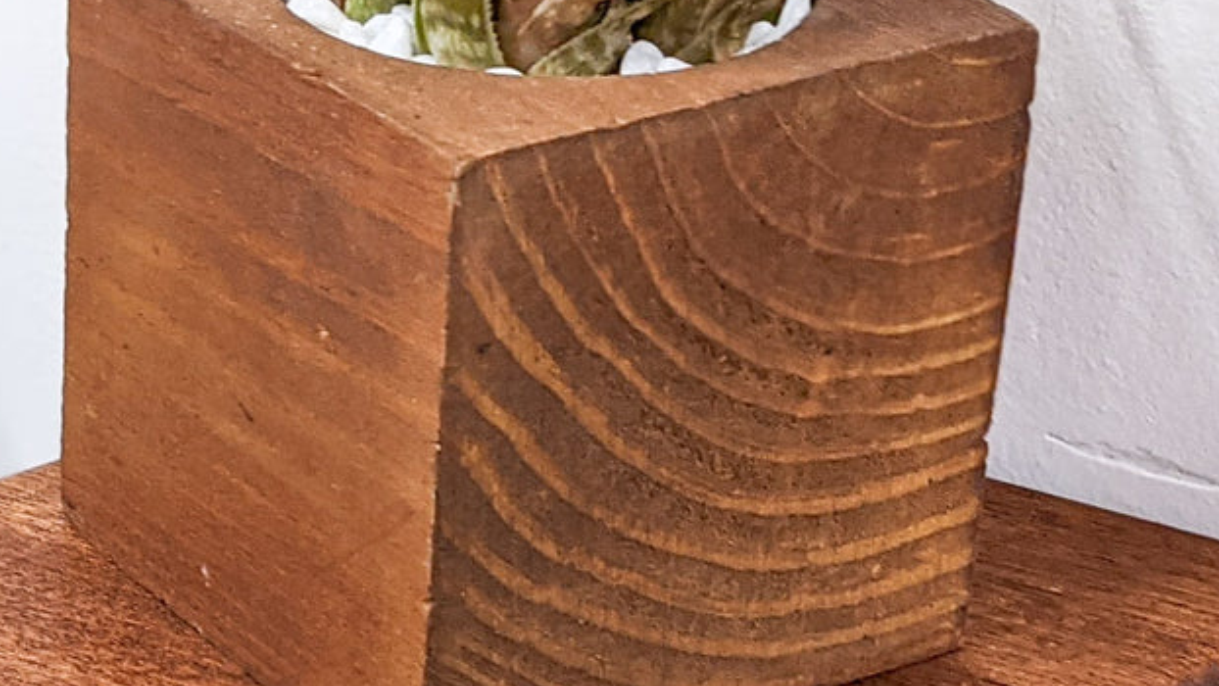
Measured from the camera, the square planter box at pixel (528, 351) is 50.3 cm away.
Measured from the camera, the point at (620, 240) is 50.2 cm away.
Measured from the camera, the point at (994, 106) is 52.7 cm away.
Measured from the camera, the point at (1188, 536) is 58.6 cm away.
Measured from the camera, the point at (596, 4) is 51.1 cm away.
